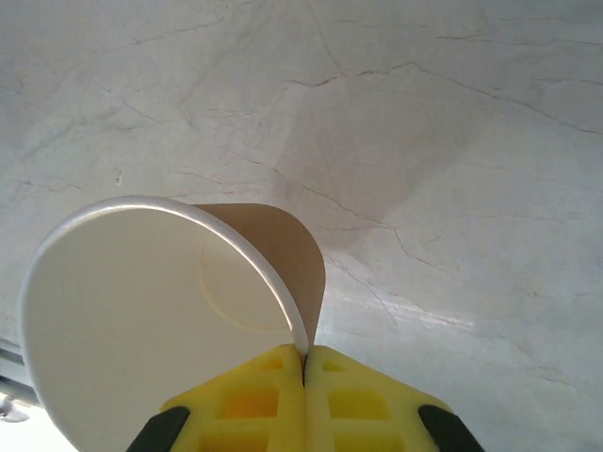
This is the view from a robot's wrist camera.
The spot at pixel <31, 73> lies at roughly 27 centimetres from the camera.
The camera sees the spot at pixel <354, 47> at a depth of 19 centimetres.
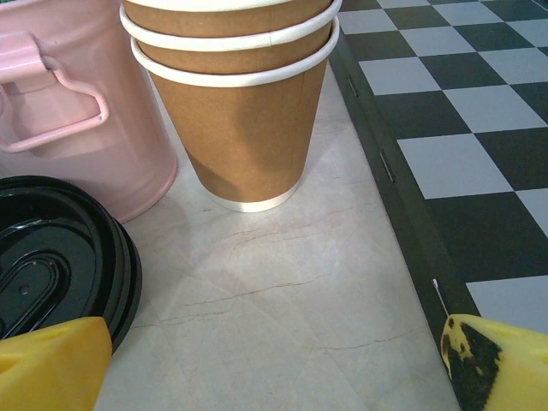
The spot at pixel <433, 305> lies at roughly 14 centimetres from the camera.
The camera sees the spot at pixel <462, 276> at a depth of 12 centimetres.
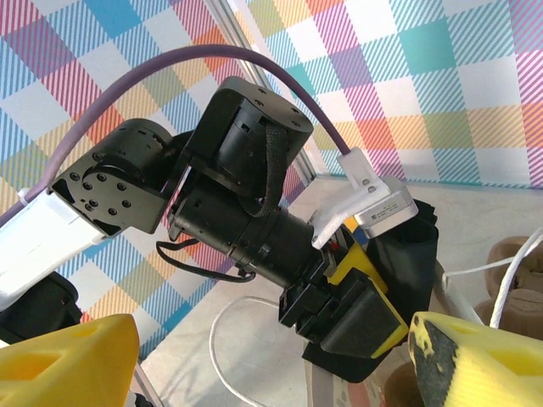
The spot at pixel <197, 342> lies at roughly 74 centimetres from the camera.
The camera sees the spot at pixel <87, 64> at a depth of 70 centimetres.
